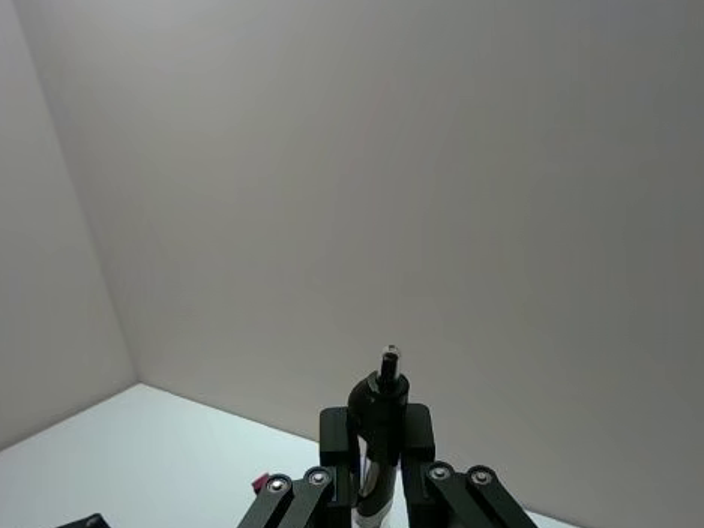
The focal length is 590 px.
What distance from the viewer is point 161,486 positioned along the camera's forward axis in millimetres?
686

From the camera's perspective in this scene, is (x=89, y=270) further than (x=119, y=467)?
Yes

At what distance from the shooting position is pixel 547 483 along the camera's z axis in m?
0.502

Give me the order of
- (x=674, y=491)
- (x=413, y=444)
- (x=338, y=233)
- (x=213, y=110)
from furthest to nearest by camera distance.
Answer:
(x=213, y=110), (x=338, y=233), (x=674, y=491), (x=413, y=444)

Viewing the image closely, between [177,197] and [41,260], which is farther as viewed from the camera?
[41,260]

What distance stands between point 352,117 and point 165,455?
501 mm

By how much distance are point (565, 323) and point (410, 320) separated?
0.149 meters

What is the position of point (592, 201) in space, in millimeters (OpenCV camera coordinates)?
(160, -42, 391)

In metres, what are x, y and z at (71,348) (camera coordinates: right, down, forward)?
(-0.441, 0.133, 0.936)

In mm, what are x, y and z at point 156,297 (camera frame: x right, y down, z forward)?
(-287, 49, 875)

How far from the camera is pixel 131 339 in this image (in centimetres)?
99.4

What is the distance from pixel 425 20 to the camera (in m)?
0.427

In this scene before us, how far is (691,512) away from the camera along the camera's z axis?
0.422 meters

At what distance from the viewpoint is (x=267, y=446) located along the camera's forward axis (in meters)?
0.719

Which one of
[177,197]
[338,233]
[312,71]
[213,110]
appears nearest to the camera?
[312,71]

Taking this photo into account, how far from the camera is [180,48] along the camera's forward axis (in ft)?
2.068

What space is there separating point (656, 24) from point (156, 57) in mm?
528

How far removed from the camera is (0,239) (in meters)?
0.857

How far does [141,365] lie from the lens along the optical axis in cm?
100.4

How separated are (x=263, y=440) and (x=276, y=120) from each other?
39.6cm

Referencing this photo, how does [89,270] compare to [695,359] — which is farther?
[89,270]

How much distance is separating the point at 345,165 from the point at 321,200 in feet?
0.168

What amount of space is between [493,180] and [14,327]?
0.762 meters
